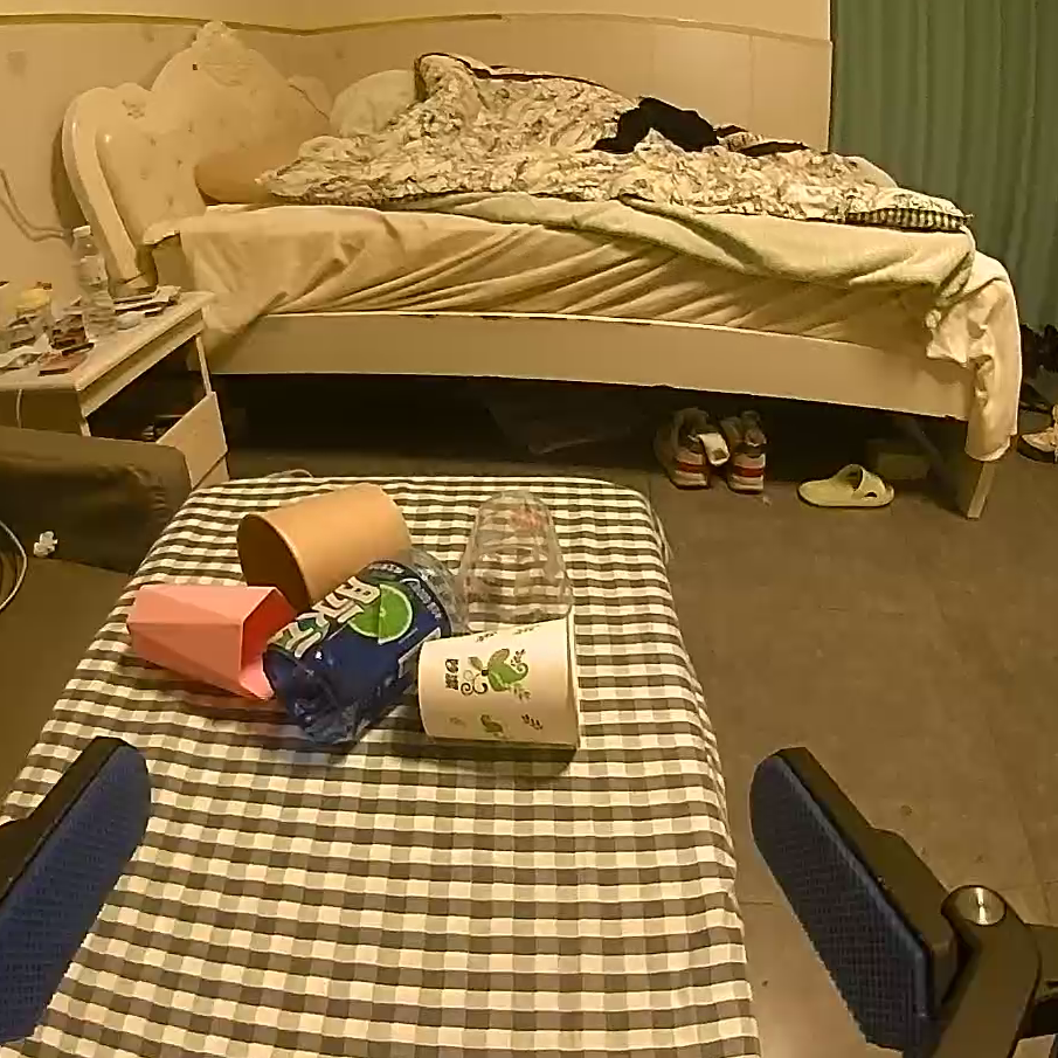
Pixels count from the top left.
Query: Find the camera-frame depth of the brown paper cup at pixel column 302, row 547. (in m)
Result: 0.414 m
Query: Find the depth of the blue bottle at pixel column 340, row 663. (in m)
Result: 0.362 m
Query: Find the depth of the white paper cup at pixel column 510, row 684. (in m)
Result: 0.350 m
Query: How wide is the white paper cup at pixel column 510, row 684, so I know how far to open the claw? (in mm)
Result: 56 mm
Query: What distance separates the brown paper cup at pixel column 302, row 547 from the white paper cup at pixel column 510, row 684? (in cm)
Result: 14.9 cm
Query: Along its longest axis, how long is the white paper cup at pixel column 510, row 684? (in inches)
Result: 3.2 in
